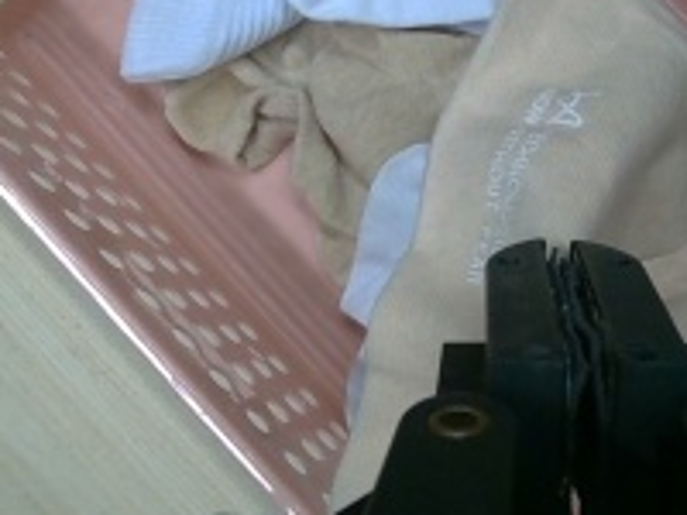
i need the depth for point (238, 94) Maybe 0.275 m.
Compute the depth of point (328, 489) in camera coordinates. That's 0.206 m.
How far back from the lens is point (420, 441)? The camera is 0.069 m from point (420, 441).
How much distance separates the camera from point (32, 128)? Looks like 0.254 m.
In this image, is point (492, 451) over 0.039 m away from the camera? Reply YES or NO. YES
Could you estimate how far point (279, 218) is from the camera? The depth is 0.282 m.
